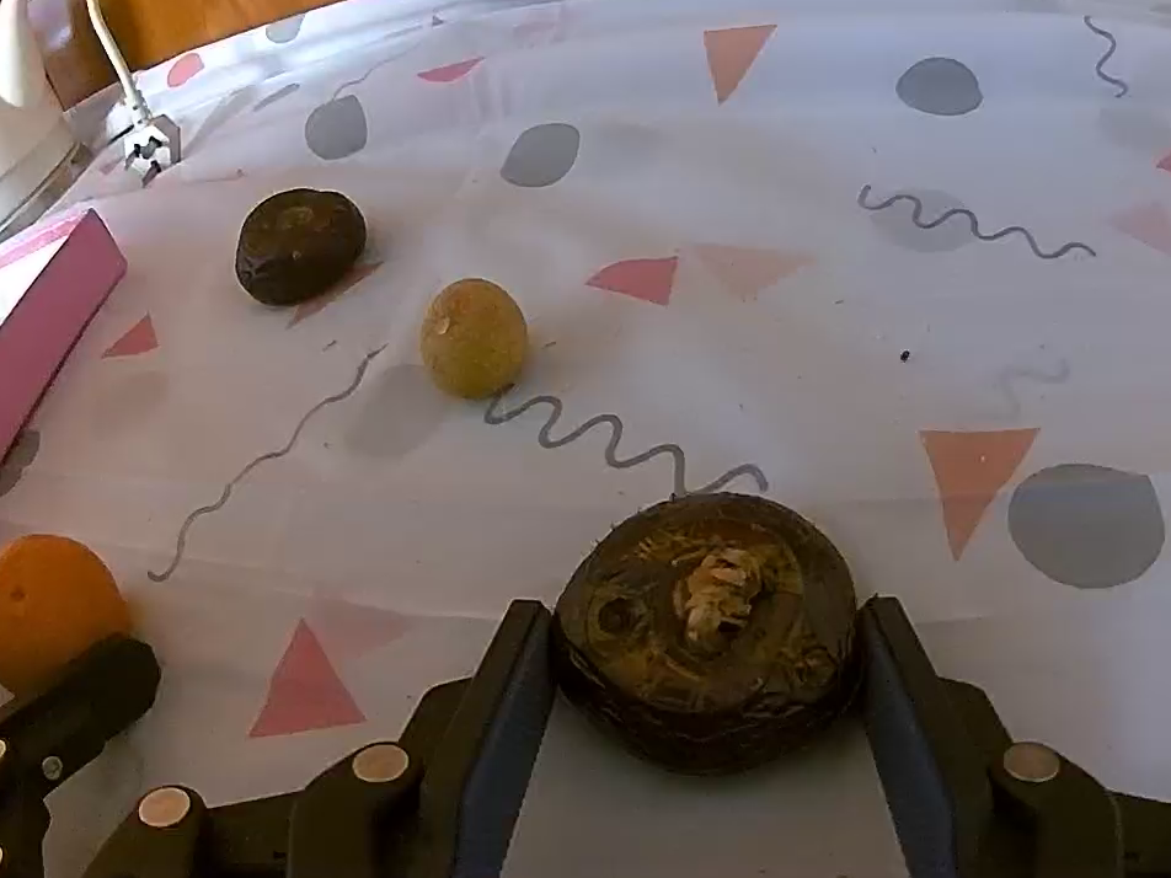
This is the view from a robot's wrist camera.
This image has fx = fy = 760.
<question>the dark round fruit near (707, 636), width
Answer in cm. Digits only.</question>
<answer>4</answer>
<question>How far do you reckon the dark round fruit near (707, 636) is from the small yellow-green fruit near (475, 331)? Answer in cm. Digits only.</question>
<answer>9</answer>
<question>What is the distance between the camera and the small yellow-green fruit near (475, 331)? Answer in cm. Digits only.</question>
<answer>16</answer>
